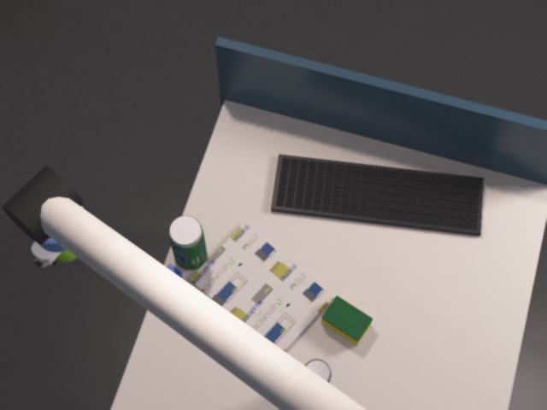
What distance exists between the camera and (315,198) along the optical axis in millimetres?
1953

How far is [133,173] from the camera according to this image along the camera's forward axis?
9.851 feet

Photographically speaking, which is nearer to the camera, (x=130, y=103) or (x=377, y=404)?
(x=377, y=404)

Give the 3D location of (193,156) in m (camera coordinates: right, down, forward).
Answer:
(-0.257, -0.155, 3.027)

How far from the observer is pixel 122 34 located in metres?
3.213

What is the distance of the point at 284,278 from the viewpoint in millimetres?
1890

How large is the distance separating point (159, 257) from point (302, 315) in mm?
1108

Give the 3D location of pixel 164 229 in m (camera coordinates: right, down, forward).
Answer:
(-0.339, 0.076, 2.926)

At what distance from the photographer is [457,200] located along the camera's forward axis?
1.952 meters

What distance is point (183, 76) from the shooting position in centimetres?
314.8

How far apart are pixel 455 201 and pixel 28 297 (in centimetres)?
145.3

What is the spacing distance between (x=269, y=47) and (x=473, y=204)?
4.662 ft

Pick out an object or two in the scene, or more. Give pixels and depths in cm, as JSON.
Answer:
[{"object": "book", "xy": [261, 287], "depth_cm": 188.3}, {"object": "jar", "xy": [188, 243], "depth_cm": 178.3}]

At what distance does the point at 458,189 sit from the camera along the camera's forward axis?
1.962 meters

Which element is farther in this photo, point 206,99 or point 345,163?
point 206,99

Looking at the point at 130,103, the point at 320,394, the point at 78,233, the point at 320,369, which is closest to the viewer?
the point at 320,394

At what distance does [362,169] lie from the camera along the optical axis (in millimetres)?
1983

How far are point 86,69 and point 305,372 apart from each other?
227.0 cm
